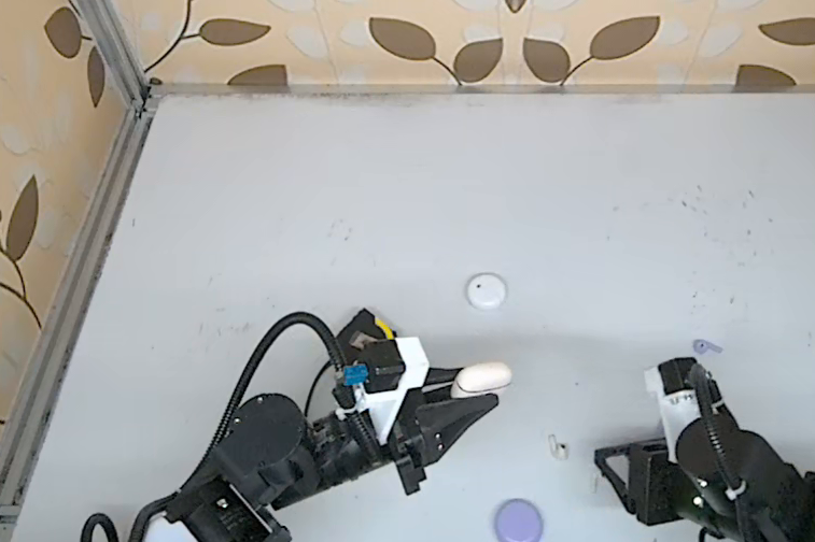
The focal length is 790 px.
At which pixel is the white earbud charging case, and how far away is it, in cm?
(486, 290), 98.4 cm
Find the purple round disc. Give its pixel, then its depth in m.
(518, 525), 0.817 m
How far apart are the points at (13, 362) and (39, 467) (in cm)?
14.7
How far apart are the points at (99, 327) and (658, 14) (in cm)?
87.0
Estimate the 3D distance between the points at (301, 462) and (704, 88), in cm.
89.8
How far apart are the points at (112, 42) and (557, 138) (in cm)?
68.6
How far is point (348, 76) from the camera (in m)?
1.255
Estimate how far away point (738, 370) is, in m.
0.979
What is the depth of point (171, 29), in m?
1.184
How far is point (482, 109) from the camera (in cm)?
121.6
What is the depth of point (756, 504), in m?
0.602
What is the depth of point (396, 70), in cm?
123.9
